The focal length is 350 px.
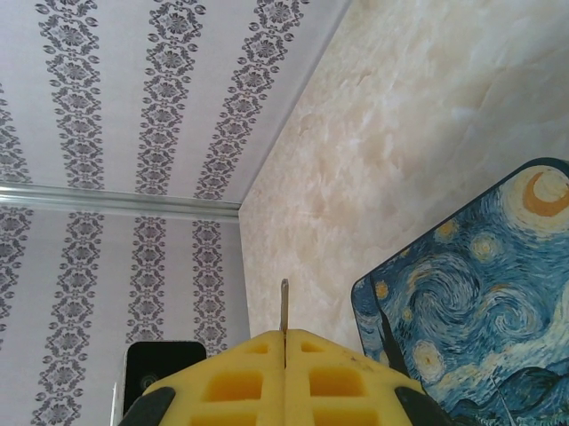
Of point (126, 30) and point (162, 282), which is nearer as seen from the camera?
point (126, 30)

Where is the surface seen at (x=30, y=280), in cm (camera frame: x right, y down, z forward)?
(-49.0, 12.4, 66.7)

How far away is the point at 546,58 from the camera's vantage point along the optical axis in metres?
0.225

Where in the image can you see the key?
[284,306]

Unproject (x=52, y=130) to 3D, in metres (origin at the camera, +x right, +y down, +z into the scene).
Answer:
(-0.416, -0.156, 0.621)

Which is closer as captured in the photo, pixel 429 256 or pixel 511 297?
pixel 511 297

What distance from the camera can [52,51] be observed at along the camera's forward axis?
1.638 feet

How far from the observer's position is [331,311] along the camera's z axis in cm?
44.3

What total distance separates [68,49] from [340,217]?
0.457 m

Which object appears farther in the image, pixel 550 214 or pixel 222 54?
pixel 222 54

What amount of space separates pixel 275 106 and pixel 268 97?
0.95 inches

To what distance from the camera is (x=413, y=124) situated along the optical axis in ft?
1.087

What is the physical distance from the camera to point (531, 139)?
0.755ft

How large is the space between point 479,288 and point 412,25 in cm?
28.0

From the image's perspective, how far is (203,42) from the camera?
51.7 cm

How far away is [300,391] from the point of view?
0.062m

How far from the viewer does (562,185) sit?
144 millimetres

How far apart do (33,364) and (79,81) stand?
492mm
